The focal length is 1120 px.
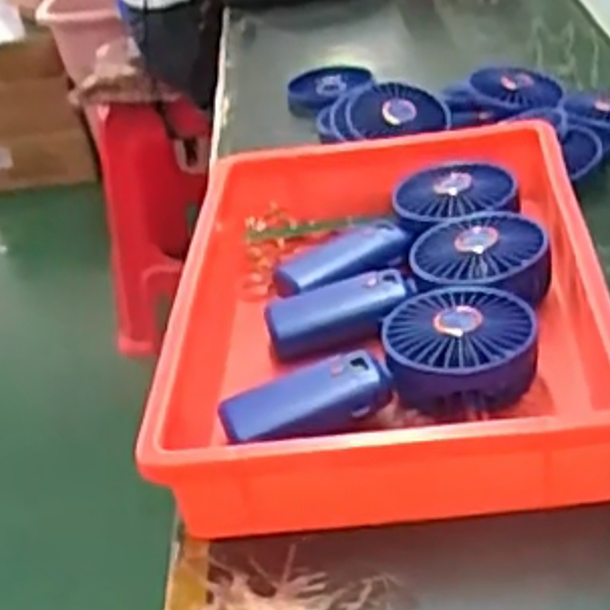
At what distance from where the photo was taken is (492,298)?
662 mm

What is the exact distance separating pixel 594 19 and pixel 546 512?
827mm

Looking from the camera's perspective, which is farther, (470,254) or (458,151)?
(458,151)

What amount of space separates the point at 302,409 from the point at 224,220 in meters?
0.254

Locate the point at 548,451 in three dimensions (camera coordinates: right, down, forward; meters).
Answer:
(0.116, 0.070, 0.524)

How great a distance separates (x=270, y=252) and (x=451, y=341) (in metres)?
0.244

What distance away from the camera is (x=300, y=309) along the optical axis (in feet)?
2.388

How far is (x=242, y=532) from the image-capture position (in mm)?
566

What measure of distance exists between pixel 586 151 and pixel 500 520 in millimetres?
434

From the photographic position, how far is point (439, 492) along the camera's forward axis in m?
0.547

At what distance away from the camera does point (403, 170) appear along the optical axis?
0.827 meters

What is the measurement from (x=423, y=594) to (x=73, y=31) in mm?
2480

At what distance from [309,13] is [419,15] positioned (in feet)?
0.440

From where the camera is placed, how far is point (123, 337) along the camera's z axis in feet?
7.551

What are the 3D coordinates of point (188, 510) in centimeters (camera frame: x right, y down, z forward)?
(-5.8, 10.2, 56.0)

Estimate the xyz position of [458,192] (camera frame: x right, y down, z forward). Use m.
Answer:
(0.108, -0.079, 0.790)

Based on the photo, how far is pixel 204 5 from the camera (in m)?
1.601

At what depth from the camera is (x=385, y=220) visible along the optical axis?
2.619 feet

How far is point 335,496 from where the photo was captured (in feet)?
1.795
